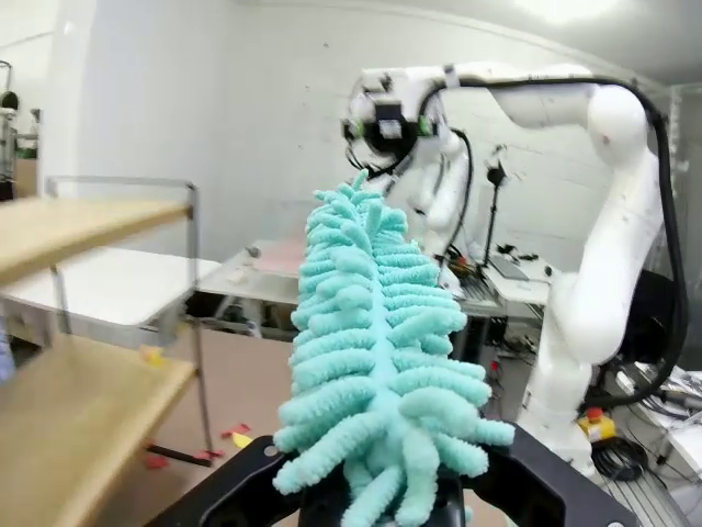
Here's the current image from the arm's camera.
Which one's nearer, the shelf boards at 76,429 or the spot at 464,19? Format: JSON Answer: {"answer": "shelf boards at 76,429"}
Distance of the spot at 279,362 from the lens? Answer in m. Round it. Format: JSON Answer: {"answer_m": 0.8}
Next, the distance between the shelf boards at 76,429 and the spot at 279,362. Answer in m. Round it. Format: JSON Answer: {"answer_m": 0.5}
How far is it from the spot at 394,90 over to the spot at 542,275? Answer in m. Round it. Format: JSON Answer: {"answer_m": 1.8}
